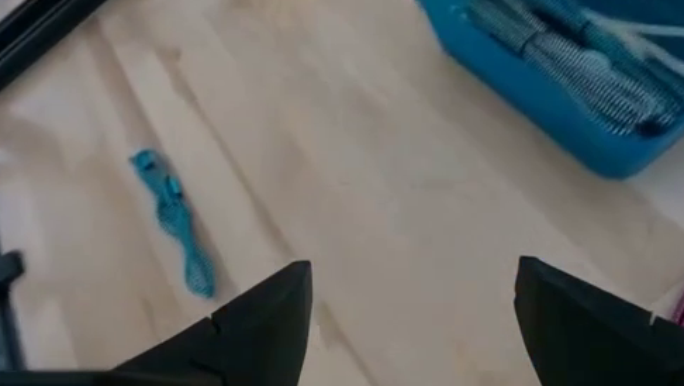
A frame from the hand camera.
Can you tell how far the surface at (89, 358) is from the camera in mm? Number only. 352
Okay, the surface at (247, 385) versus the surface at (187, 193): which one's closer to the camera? surface at (247, 385)
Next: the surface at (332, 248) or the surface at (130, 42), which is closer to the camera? surface at (332, 248)
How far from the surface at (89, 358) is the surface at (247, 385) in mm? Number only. 350
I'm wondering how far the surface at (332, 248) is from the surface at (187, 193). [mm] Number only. 140
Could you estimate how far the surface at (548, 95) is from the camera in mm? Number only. 242
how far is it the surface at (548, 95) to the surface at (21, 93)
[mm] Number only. 544
